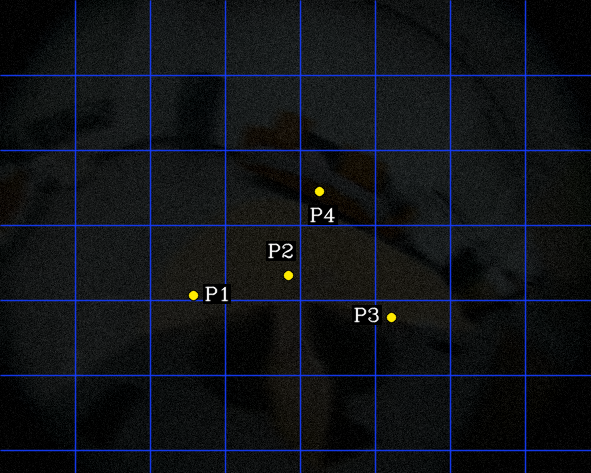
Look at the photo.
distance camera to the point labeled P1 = 0.142 metres
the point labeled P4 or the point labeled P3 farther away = the point labeled P4
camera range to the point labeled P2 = 0.215 metres
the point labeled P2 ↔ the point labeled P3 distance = 0.222 metres
